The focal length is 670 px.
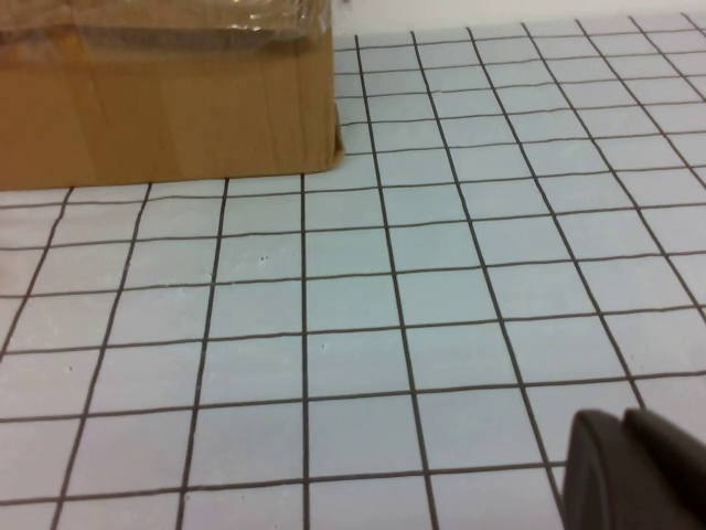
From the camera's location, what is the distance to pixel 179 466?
0.277 m

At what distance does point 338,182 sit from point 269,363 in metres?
0.151

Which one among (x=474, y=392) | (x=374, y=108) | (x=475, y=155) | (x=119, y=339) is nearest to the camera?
(x=474, y=392)

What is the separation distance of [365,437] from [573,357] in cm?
10.6

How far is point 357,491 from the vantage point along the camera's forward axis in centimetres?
26.6

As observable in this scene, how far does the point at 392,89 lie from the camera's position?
0.511m

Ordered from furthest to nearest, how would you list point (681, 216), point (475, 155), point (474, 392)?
point (475, 155)
point (681, 216)
point (474, 392)

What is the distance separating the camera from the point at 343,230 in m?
0.388

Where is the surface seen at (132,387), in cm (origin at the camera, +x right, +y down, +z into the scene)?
(-10.0, 4.9, 30.8)

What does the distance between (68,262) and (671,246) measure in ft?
1.085

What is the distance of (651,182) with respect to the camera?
0.412m

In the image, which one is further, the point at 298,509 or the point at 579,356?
the point at 579,356

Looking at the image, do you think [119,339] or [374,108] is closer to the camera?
[119,339]

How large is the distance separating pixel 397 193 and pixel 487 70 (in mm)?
178

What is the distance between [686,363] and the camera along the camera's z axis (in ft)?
1.011

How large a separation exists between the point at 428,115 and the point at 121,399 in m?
0.295

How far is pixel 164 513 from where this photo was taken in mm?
262

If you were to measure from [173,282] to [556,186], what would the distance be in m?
0.235

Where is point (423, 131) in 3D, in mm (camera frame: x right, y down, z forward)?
(50, -103, 466)

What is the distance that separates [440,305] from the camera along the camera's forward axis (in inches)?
13.38

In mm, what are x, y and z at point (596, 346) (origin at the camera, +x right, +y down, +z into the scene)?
(116, 31, 317)

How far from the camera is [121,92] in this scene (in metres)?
0.375

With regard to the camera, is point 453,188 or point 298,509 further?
point 453,188
